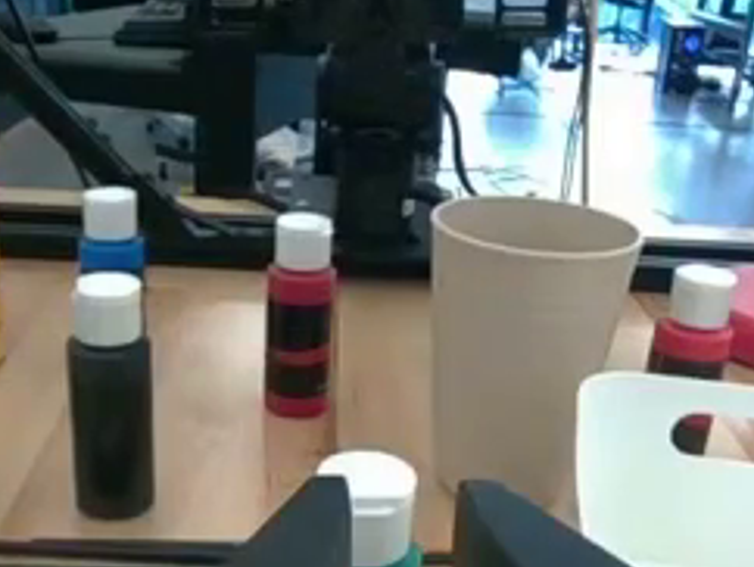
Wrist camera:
### Turn the picture upside down. Is the beige cup at (534, 257) now to the right or left of the black bottle at (104, 347)?
A) left
B) right
A) left

### If the teal paint bottle at (381, 478) and the beige cup at (534, 257) swapped places, would the teal paint bottle at (381, 478) look smaller to the camera afterward?
A) no
B) yes
B) yes

### If the beige cup at (534, 257) and the teal paint bottle at (381, 478) were lined up directly in front of the lens without changing how far each is from it, which would be at least partly hidden, the beige cup at (534, 257) or the teal paint bottle at (381, 478)?
A) the teal paint bottle
B) the beige cup
B) the beige cup

### Pulling the beige cup at (534, 257) toward the side edge of the photo it's closest to: left or right?
A) right
B) left
A) right

### Sweeping your gaze down the frame from its upper edge, which would you notice first, the teal paint bottle at (381, 478) or the beige cup at (534, 257)?
A) the beige cup
B) the teal paint bottle
A) the beige cup

